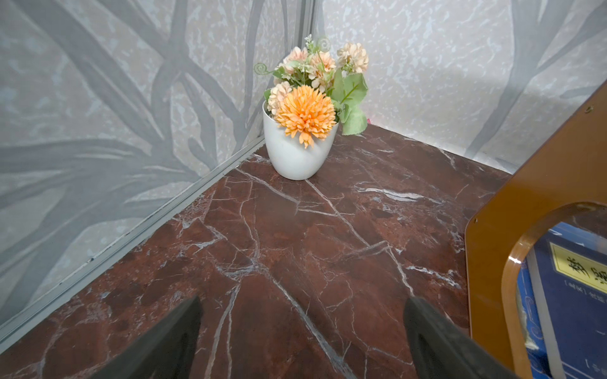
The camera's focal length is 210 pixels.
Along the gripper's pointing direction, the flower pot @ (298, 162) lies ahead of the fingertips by 191 millimetres.
